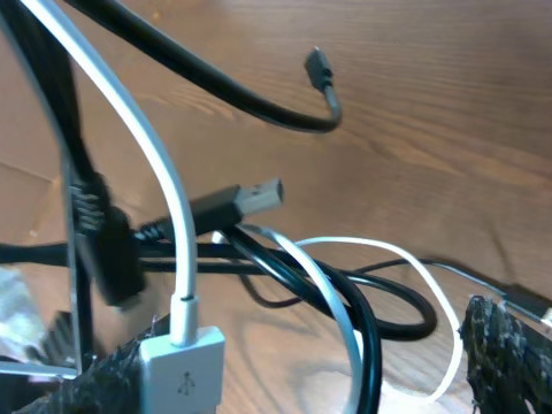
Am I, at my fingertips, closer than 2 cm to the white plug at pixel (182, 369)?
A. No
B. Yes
A
